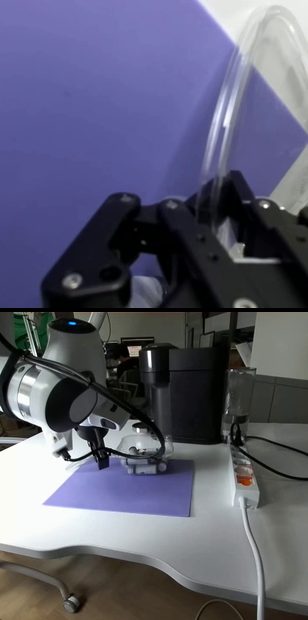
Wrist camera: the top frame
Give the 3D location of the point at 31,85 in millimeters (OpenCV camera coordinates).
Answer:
(-49, -28, 129)

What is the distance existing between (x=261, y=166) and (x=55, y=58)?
0.158 m

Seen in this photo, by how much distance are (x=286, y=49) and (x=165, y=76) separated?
91 mm

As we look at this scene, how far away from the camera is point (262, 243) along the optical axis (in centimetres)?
11.2

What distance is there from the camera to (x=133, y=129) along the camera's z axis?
0.159 metres

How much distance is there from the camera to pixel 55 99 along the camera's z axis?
0.445 feet

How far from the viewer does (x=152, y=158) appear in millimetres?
171

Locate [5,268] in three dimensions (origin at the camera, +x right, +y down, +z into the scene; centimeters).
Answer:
(-7.3, 5.6, 15.7)

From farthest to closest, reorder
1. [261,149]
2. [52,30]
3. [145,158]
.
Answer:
[261,149]
[145,158]
[52,30]

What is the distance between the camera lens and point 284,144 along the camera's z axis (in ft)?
0.735

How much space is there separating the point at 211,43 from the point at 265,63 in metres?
0.050

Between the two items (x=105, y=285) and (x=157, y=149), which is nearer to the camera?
(x=105, y=285)

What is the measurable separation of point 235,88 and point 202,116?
2.5 centimetres

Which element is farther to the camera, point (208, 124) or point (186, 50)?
point (208, 124)

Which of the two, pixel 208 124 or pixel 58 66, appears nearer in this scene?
pixel 58 66

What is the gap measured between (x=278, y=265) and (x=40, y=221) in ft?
0.366

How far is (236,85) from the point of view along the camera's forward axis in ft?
0.576

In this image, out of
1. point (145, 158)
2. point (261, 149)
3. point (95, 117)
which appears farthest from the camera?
point (261, 149)

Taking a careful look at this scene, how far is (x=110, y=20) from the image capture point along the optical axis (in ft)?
0.437

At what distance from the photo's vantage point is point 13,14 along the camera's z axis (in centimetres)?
11.7

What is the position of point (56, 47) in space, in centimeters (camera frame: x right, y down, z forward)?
(-3.9, -4.3, 12.8)

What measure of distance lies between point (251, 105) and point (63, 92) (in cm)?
11.5

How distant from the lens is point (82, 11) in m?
0.127
